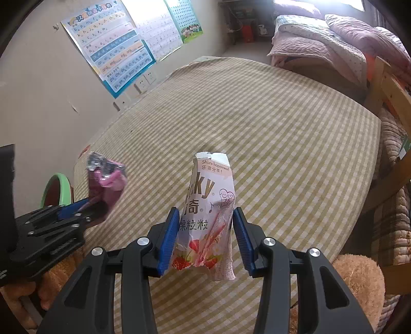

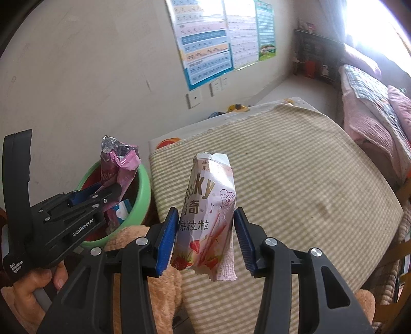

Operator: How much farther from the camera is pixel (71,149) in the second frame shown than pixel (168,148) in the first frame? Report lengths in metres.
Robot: 0.183 m
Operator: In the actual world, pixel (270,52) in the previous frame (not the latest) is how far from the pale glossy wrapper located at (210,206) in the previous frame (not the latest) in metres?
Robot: 0.421 m
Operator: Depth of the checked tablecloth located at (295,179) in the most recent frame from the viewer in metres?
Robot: 0.271 m
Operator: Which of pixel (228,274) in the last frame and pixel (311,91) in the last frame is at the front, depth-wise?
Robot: pixel (228,274) in the last frame
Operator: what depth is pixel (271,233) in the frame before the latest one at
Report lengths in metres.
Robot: 0.132 m
